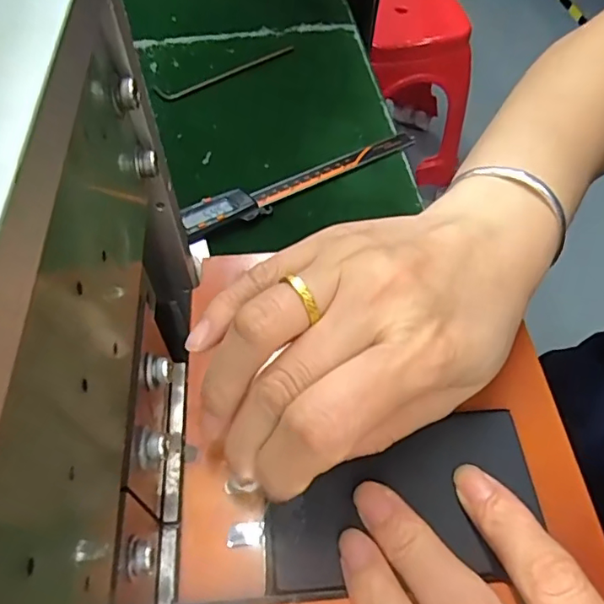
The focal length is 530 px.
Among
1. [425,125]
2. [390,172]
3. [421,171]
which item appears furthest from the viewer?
[425,125]

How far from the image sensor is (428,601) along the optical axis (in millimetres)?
142

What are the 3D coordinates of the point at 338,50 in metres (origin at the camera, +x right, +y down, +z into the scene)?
(0.038, -0.258, 0.539)

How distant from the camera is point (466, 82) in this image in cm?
118.9

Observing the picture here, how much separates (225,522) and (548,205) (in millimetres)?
168

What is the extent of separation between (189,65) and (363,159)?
216mm

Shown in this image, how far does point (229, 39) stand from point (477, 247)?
46.6 centimetres

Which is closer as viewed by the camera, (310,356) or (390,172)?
(310,356)

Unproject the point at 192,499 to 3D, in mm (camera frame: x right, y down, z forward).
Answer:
(-37, 68, 180)

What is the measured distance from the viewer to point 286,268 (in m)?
0.17

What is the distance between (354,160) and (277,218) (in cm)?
8.8

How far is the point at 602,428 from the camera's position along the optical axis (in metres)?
0.33

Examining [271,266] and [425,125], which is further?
[425,125]

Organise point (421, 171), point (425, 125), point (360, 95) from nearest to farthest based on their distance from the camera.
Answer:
1. point (360, 95)
2. point (421, 171)
3. point (425, 125)

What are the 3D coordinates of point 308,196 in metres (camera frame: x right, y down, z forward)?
(0.005, -0.083, 0.414)

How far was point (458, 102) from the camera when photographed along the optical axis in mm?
1258

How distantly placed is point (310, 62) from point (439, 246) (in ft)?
1.34

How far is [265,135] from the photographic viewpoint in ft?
1.54

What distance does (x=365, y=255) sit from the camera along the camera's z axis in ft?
0.54

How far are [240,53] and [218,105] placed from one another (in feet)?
0.30

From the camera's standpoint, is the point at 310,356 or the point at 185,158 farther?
the point at 185,158

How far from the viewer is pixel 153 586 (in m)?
0.16

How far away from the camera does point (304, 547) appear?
16.9 centimetres
